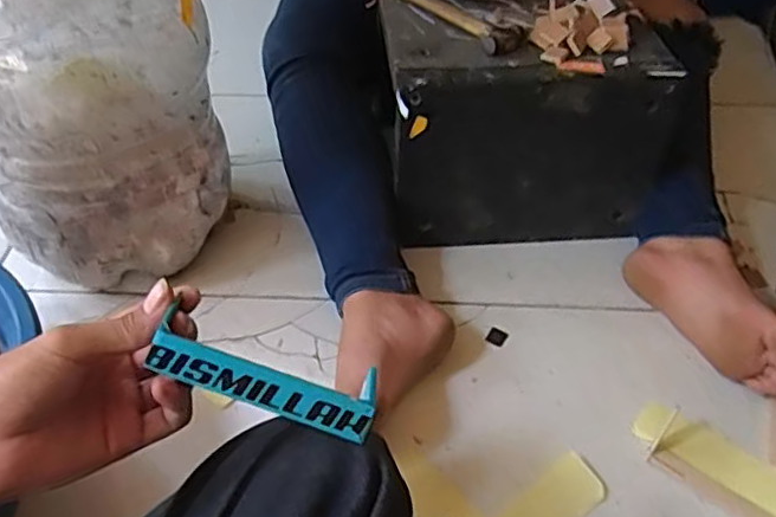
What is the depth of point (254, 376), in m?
0.337
